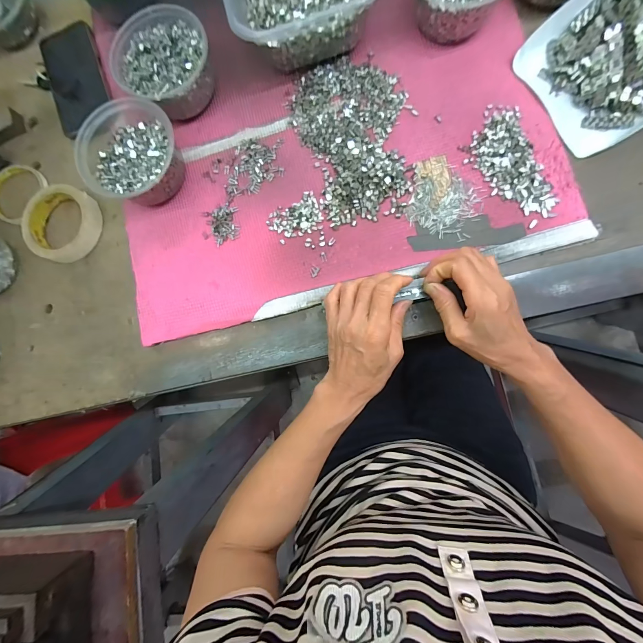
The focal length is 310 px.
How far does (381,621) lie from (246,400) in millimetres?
781

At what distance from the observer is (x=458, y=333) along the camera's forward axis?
298 millimetres

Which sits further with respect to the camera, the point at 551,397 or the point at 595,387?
the point at 595,387

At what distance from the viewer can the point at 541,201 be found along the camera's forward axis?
1.120ft

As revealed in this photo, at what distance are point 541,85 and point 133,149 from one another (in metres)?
0.49

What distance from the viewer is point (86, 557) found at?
0.40 m

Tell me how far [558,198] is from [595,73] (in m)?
0.14

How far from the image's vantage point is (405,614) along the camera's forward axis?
19.4 centimetres

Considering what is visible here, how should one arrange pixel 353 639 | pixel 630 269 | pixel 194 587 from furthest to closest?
pixel 630 269, pixel 194 587, pixel 353 639

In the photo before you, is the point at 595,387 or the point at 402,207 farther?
the point at 595,387

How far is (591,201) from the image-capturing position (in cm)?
35.6

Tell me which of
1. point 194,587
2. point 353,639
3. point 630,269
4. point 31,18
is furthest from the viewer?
point 31,18

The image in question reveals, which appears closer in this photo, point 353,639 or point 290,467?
point 353,639

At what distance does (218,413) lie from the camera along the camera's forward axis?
109.2cm

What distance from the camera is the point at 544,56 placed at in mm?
359

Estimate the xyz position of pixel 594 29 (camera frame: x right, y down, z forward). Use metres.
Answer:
(0.291, -0.311, 0.334)

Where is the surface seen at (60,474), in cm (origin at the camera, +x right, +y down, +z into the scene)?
(-50.0, 29.3, 60.1)

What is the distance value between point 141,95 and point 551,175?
467 millimetres

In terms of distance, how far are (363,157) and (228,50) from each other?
23.7 cm

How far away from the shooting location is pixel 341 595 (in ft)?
0.72

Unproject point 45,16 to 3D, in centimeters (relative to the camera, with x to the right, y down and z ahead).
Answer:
(-41.1, -45.5, 46.8)

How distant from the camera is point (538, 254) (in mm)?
352

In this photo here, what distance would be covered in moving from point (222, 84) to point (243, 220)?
18.8cm
